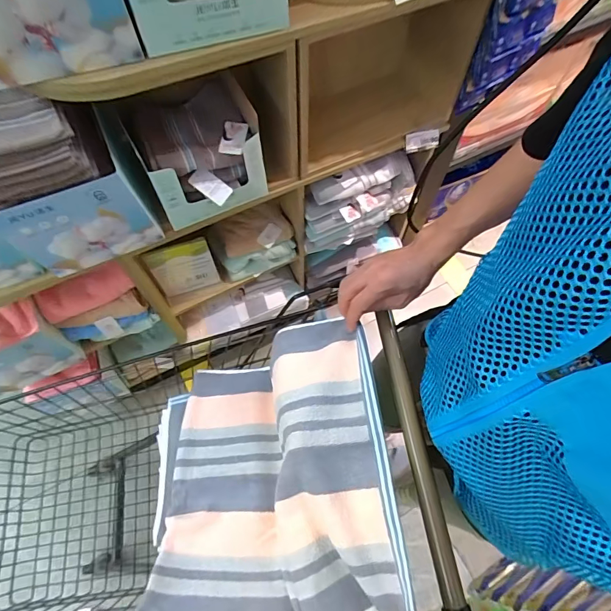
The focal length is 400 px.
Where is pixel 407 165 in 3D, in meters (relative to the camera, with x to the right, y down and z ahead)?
(0.271, -0.367, 1.054)

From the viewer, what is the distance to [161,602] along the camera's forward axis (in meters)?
0.536

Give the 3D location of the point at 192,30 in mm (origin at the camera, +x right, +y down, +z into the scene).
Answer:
(-146, -360, 538)

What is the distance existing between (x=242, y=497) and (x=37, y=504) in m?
0.550

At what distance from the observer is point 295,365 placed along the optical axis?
0.569 m

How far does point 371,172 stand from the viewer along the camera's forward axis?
0.981 m

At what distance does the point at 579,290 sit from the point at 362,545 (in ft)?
1.192

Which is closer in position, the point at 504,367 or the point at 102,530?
the point at 504,367

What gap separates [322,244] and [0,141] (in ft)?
2.407

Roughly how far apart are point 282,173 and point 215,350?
0.671 metres

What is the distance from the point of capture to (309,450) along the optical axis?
0.490 metres

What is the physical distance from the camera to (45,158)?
0.563 metres

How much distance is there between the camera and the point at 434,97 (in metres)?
1.026

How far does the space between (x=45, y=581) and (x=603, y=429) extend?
3.323ft

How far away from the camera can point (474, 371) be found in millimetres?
336

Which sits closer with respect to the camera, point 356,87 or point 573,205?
point 573,205

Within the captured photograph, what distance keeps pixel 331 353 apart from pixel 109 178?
0.415 meters

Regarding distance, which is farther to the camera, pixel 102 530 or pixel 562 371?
pixel 102 530

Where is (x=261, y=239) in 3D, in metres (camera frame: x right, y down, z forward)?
(-0.115, -0.173, 1.077)

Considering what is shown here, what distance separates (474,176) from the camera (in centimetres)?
145.9

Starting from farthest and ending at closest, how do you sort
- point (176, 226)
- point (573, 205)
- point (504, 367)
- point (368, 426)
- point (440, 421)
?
point (176, 226) → point (368, 426) → point (440, 421) → point (504, 367) → point (573, 205)

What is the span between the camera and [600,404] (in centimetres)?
25.9

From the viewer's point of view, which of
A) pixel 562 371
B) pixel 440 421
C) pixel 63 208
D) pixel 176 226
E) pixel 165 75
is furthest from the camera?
pixel 176 226
